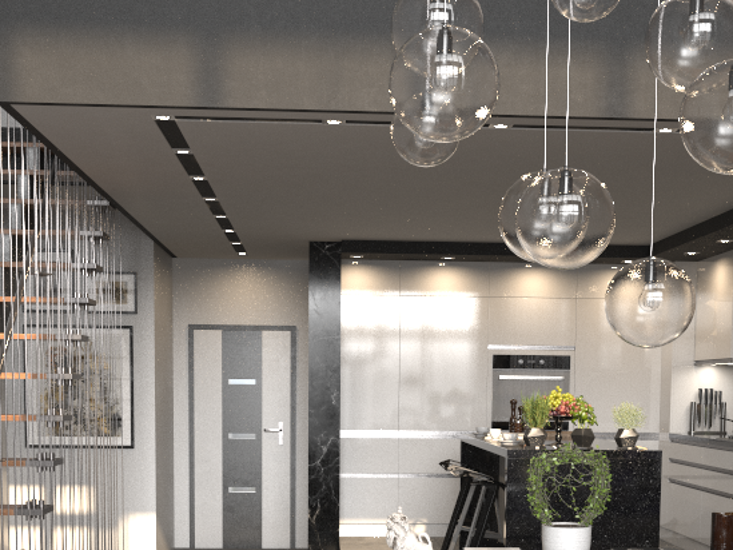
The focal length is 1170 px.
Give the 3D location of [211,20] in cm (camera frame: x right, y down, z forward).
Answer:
(-64, -103, 513)

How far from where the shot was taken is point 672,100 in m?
5.18

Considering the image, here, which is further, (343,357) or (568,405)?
(343,357)

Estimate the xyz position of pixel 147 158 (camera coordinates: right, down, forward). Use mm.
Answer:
(-1116, -578, 6218)

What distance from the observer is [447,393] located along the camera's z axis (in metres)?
9.76

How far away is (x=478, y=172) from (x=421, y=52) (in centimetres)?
399

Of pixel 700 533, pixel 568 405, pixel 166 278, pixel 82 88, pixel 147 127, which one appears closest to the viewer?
pixel 82 88

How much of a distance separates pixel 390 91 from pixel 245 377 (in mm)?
8330

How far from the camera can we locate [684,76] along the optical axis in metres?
2.87

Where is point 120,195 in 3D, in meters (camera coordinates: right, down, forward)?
(-1.50, -0.47, 7.41)

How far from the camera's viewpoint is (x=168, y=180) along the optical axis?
6868mm

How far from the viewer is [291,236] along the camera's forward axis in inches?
365

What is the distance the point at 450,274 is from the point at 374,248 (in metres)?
0.81

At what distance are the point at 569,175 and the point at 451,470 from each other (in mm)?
4994

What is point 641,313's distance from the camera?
3.04 metres

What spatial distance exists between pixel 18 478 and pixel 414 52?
7777 millimetres

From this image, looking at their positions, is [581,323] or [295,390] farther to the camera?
[295,390]

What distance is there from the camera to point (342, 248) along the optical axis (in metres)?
9.37

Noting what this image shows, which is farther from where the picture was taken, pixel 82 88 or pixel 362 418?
pixel 362 418

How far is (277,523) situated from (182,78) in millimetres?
6318

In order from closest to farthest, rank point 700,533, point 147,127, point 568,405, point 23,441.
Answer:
point 147,127, point 568,405, point 700,533, point 23,441

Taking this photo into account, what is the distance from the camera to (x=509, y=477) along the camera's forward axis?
657cm

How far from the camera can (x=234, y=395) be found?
1072 centimetres
